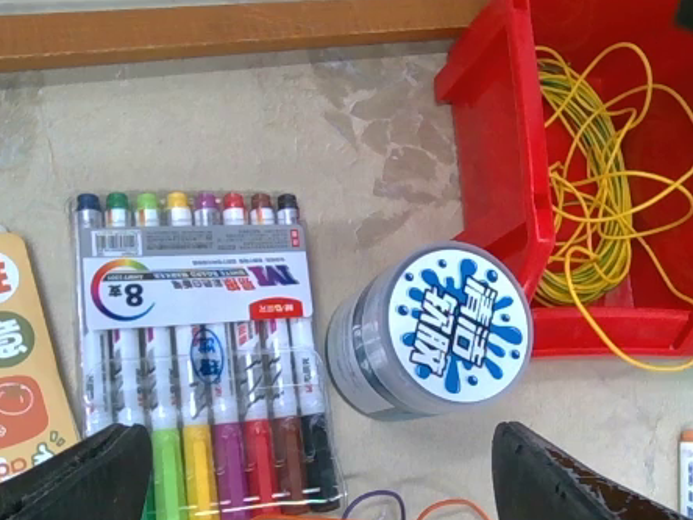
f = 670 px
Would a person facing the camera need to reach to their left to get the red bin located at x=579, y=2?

yes

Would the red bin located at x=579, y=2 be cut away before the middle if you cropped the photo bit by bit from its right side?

yes

